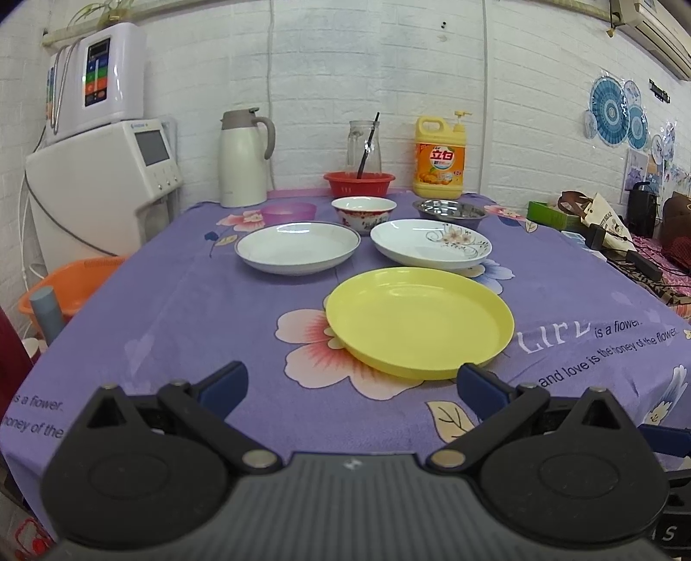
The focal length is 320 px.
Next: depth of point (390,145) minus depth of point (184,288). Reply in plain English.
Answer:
51.9 cm farther.
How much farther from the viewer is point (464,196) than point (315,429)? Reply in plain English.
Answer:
It's 71.0 cm farther away.
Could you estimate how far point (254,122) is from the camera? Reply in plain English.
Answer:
It's 70.9 cm away.
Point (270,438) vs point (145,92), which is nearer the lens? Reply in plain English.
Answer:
Point (270,438) is nearer the lens.
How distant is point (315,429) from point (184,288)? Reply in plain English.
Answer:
~27.3 cm
